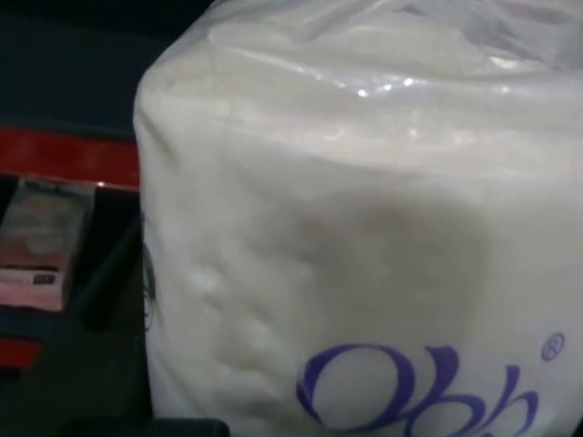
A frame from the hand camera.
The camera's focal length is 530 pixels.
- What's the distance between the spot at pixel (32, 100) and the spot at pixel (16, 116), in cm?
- 2.2 cm.
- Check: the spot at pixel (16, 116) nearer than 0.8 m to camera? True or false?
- True.
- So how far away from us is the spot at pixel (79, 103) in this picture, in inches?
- 16.1 in.
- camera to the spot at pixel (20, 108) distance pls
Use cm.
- 39.5 cm.
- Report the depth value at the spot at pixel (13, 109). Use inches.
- 15.5 in.
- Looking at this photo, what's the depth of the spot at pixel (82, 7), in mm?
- 494 mm.
